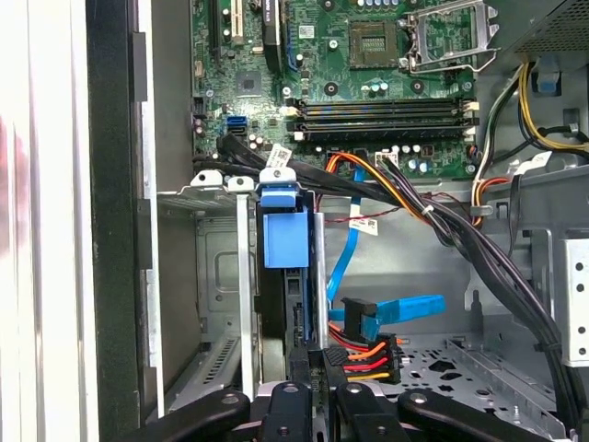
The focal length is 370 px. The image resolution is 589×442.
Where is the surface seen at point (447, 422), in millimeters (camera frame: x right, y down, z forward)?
(40, 51, 94)

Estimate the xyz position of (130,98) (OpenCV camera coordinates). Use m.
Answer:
(-0.072, -0.056, 0.161)

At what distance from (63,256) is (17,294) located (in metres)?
0.06

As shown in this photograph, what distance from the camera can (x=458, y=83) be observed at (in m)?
0.31

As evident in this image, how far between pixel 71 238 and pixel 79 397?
0.483 ft

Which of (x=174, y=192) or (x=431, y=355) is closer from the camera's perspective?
(x=174, y=192)

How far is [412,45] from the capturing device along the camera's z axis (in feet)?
1.02

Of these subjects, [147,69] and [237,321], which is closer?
[147,69]

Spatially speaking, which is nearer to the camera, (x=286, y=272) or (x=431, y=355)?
(x=286, y=272)

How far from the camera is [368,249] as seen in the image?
0.33m

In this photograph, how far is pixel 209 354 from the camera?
0.28m

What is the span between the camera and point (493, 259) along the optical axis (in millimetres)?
231

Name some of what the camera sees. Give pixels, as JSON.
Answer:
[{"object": "blue flat disk wire", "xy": [396, 308]}]

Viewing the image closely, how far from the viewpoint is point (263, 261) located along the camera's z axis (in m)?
0.18

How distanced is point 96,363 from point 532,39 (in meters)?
0.34

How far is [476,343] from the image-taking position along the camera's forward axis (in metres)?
0.32

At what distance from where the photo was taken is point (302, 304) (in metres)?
0.18

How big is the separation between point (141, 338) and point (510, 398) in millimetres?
215
